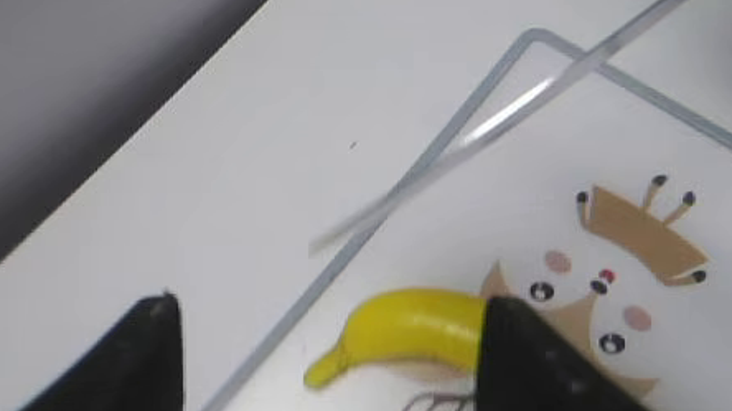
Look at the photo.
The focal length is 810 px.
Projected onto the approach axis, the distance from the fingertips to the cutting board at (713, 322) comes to 229mm.
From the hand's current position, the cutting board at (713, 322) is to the right.
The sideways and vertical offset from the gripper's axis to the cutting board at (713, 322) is 184mm to the right and 140mm down.
